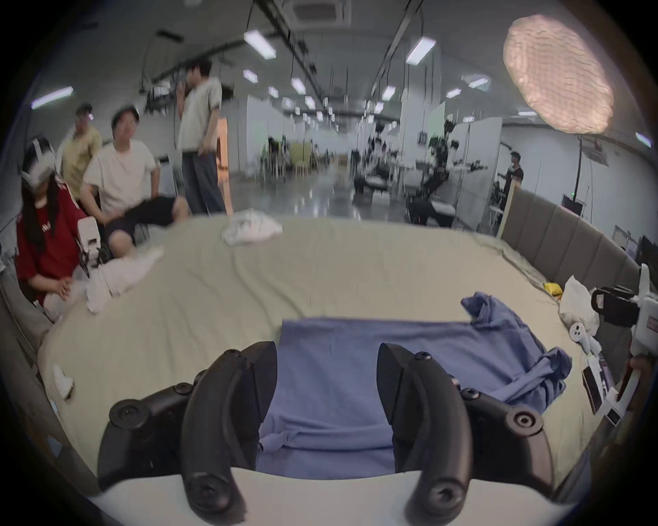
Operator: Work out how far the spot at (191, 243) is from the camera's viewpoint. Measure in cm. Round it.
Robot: 68 cm
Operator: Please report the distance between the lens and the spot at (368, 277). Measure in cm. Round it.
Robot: 54 cm
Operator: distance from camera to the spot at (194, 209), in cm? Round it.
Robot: 170 cm
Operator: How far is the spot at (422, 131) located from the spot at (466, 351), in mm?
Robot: 6044 mm
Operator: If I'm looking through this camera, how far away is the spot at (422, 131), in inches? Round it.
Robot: 167 in
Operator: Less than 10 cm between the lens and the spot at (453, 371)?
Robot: No
